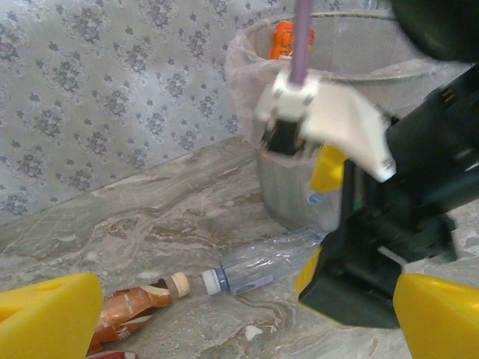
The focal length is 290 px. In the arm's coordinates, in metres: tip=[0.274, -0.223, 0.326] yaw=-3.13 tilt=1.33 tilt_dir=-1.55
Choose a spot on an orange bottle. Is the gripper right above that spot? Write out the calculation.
Orange bottle: pixel (281, 48)
Spot straight below the gripper: below the picture
Gap right in the picture ~ 0.050 m
Gap up in the picture ~ 0.395 m
Picture right, in the arm's axes = (cos(yaw), sin(yaw)) = (cos(-3.13), sin(-3.13)) = (-1.000, -0.012)
Picture up, in the arm's axes = (-sin(yaw), cos(yaw)) = (0.012, -1.000)
Move = gap right * picture right + gap up * picture up = 0.050 * (-1.000, -0.012) + 0.395 * (0.012, -1.000) = (-0.045, -0.396) m
Target = tip + move = (0.274, -0.223) + (-0.045, -0.396) = (0.229, -0.619) m
Distance to move = sqrt((-0.045)**2 + (-0.396)**2) = 0.399 m
Lined up (within 0.02 m)? 0.399 >= 0.02, so no
